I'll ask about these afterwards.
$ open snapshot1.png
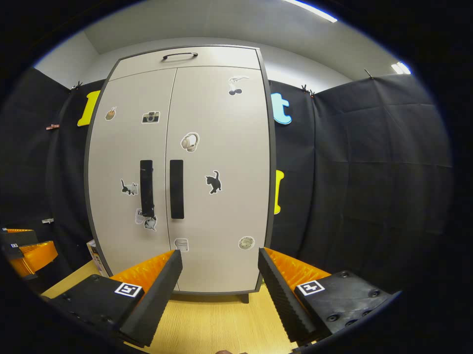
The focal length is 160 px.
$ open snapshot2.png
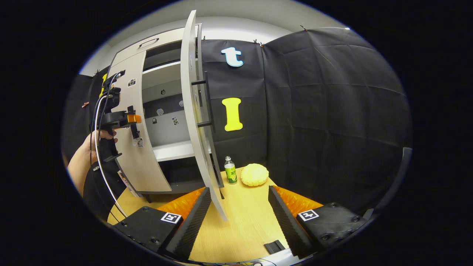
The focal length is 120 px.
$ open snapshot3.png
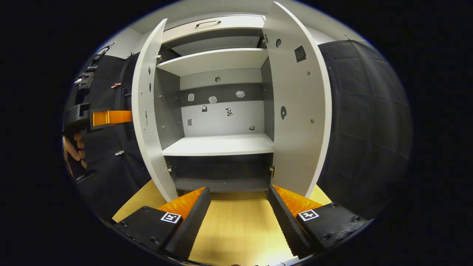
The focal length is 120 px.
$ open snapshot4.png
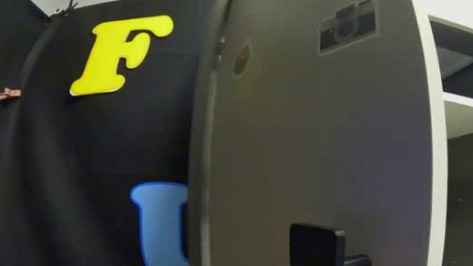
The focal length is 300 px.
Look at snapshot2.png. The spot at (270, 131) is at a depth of 0.954 m.
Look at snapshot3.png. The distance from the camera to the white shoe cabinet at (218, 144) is 0.502 m.
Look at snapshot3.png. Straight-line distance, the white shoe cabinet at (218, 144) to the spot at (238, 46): 0.677 m.
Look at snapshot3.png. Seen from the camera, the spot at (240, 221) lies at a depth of 0.375 m.
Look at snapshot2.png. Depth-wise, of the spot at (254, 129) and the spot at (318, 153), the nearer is the spot at (318, 153).
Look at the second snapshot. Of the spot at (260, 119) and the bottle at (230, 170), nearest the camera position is the bottle at (230, 170).
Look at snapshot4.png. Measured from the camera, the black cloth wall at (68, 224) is 0.637 m away.
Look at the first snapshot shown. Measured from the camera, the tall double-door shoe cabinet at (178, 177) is 0.322 m away.
